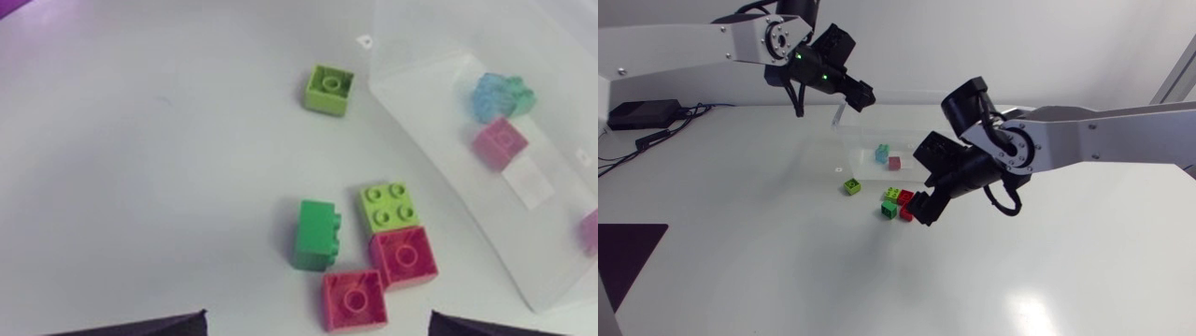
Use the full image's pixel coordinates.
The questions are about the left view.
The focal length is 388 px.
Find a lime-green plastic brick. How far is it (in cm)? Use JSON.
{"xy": [330, 87], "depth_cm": 28.3}
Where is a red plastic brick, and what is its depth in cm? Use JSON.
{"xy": [354, 297], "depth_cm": 21.4}
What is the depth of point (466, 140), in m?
0.23
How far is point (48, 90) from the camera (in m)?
0.28
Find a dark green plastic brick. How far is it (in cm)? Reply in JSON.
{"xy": [317, 231], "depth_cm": 21.3}
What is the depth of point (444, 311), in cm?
23.1
